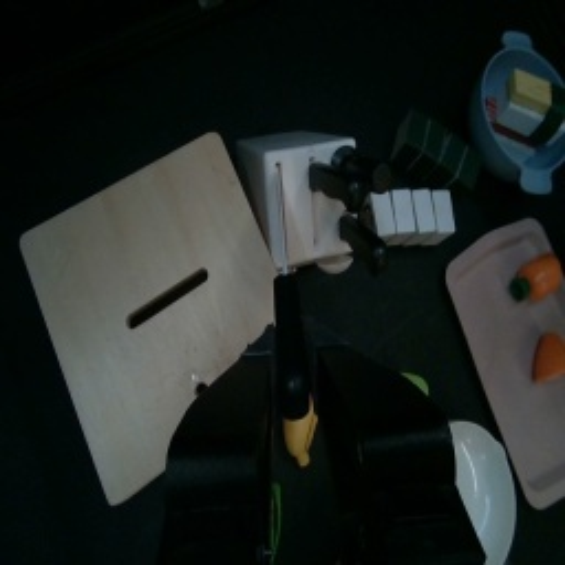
Please tell me the depth of the spot at (x=197, y=466) as seen from the camera. Report lengths in inches.
Answer:
2.8 inches.
is the spot at (x=433, y=171) closer than 40 inches to the camera
Answer:
Yes.
If I'm looking through this camera, how far away is the spot at (x=325, y=305)? Report lengths in inches.
Answer:
14.3 inches.
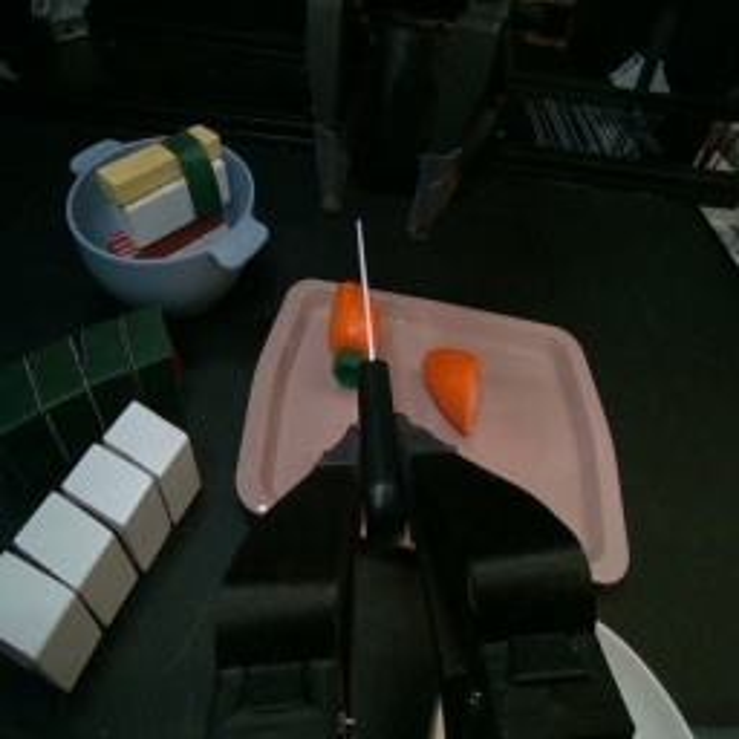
Please tell me the depth of the spot at (x=281, y=272) as seen from the camera. Report lengths in inches.
Answer:
13.5 inches.
is the spot at (x=480, y=388) closer than 30 inches to the camera
Answer:
Yes.
If I'm looking through this camera, how far away is the spot at (x=570, y=391)? Report lengths in inches.
Answer:
11.8 inches.
